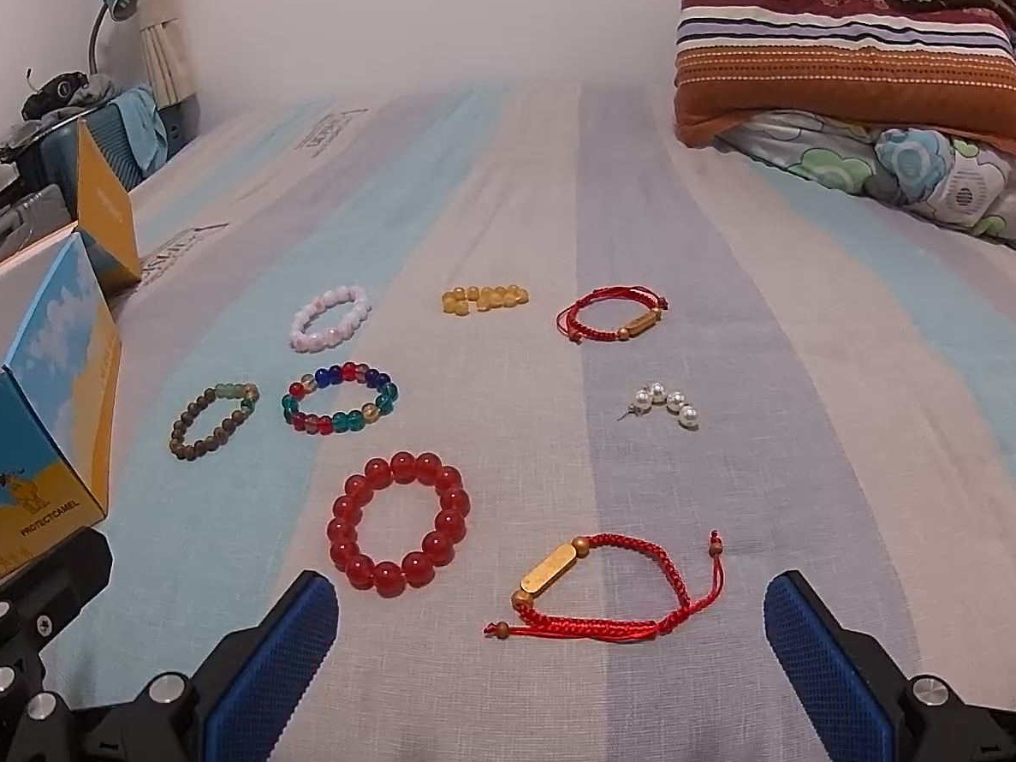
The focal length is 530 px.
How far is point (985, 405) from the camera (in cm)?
29.5
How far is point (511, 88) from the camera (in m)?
1.01
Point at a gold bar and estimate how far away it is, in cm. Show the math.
Pixel: (565, 556)
Edge pixels: (525, 591), (574, 548)
Apparent size = √((574 - 525)² + (591 - 548)²) = 65 px
Actual size ≈ 2.8 cm
Distance = focal length · actual size / apparent size = 530 · 2.8 / 65 = 22.8 cm
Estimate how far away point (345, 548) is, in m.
0.22
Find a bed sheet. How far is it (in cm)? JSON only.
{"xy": [983, 451], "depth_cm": 26.2}
